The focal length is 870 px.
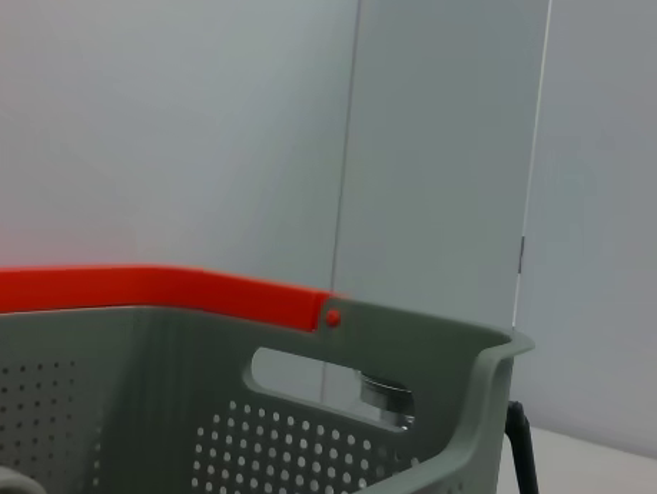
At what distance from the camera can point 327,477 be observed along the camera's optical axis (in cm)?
47.6

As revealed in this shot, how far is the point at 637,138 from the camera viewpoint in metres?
0.938

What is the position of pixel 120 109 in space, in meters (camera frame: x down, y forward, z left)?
(-0.083, 0.520, 0.125)

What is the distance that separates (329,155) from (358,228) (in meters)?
0.076

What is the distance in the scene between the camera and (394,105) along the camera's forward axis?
29.28 inches

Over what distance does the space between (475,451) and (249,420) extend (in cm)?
19.6

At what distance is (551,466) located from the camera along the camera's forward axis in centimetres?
85.8

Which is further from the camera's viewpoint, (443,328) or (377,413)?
(377,413)

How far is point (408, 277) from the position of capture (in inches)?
31.62

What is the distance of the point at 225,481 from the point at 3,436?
0.418ft

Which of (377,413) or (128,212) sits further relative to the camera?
(377,413)

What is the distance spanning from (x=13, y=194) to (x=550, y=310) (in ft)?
2.232

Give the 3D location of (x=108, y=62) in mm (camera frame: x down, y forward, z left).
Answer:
(-109, 507, 130)

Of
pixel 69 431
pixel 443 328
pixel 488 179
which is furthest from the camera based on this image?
pixel 488 179

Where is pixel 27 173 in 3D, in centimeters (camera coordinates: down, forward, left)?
(-4.1, 47.6, 16.6)

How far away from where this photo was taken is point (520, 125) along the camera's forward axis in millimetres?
957

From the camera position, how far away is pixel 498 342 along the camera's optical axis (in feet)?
1.336

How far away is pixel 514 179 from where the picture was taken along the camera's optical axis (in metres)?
0.966

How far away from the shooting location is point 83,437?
500 mm

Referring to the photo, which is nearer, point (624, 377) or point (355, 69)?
point (355, 69)

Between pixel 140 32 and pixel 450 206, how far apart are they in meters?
0.411

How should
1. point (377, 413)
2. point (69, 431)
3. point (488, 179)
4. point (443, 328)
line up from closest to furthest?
1. point (443, 328)
2. point (69, 431)
3. point (377, 413)
4. point (488, 179)

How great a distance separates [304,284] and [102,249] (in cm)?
19.7
